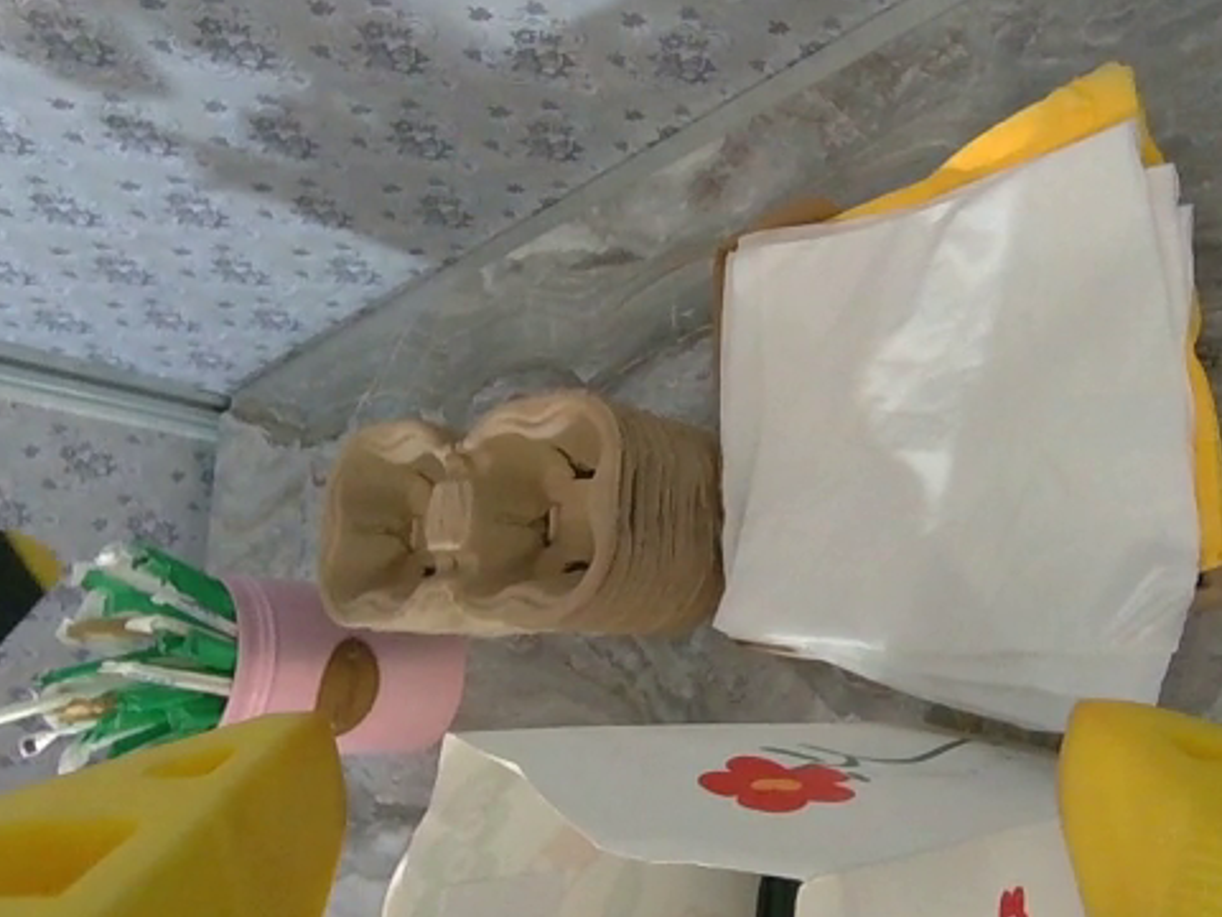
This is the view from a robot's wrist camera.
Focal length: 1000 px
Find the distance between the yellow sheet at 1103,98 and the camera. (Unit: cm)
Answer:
About 38.1 cm.
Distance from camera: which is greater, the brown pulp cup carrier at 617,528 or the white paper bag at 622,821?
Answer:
The brown pulp cup carrier.
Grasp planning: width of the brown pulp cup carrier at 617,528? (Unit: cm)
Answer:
About 10.6 cm.
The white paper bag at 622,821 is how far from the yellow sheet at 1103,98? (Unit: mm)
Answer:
About 314 mm.
